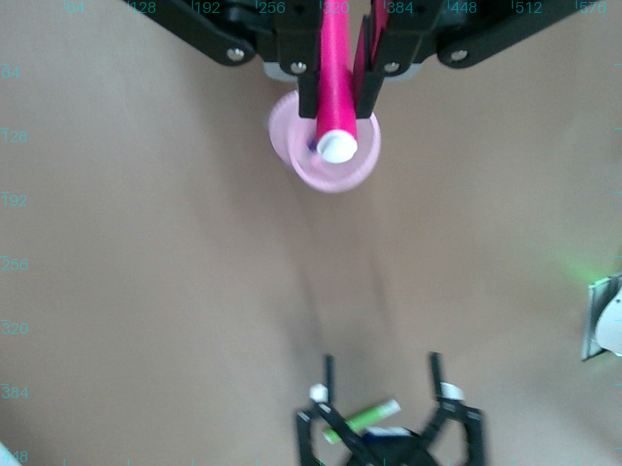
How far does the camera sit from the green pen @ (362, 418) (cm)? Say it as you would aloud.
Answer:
sixty centimetres
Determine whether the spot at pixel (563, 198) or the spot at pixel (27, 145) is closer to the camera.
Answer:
the spot at pixel (27, 145)
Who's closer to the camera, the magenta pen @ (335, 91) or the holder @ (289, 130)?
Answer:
the magenta pen
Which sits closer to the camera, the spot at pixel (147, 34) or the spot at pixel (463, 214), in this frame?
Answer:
the spot at pixel (147, 34)
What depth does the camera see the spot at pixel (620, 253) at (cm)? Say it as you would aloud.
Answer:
sixty-seven centimetres
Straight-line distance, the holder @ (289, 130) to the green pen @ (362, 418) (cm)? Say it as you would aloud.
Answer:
forty-nine centimetres
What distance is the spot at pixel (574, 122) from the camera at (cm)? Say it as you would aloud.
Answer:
fifty-four centimetres
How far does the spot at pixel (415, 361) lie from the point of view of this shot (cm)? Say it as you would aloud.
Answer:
sixty centimetres
